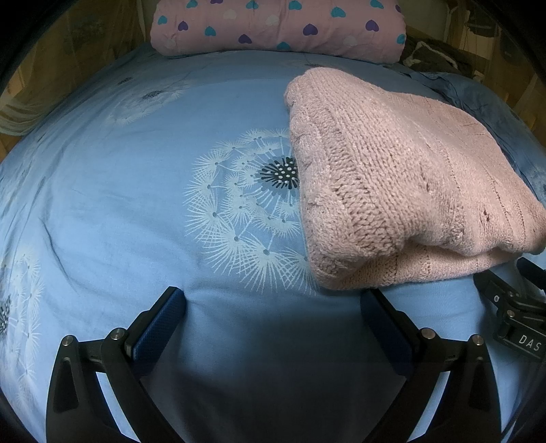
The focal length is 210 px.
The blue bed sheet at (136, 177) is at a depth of 15.1 cm.
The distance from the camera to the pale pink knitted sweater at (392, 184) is 6.3 cm.
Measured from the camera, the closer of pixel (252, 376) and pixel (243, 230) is pixel (252, 376).
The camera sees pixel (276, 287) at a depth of 10.6 cm.
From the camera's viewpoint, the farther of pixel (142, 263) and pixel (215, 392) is pixel (142, 263).
